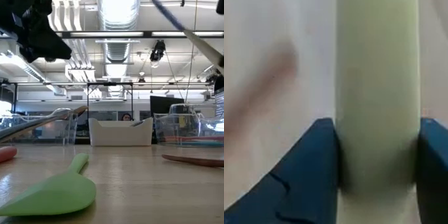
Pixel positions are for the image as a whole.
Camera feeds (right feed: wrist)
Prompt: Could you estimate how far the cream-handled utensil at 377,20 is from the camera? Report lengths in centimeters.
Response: 9.4

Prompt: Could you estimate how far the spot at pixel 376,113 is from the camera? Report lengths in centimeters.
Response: 9.5

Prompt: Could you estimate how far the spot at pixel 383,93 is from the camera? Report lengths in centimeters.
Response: 9.5

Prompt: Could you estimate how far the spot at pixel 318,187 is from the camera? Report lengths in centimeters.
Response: 7.2

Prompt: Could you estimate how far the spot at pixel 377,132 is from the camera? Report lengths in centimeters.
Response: 9.5

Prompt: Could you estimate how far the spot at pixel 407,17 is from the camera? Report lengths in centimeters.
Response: 9.6

